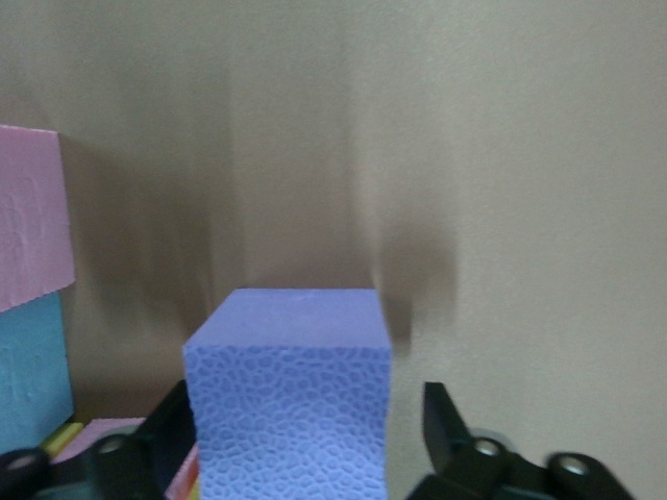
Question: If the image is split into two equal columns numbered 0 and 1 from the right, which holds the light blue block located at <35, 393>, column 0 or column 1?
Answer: column 1

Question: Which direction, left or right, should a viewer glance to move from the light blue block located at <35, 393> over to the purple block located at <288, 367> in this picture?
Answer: right

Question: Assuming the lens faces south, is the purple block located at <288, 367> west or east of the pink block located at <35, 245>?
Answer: west

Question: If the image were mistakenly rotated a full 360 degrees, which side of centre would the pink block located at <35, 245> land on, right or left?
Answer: left

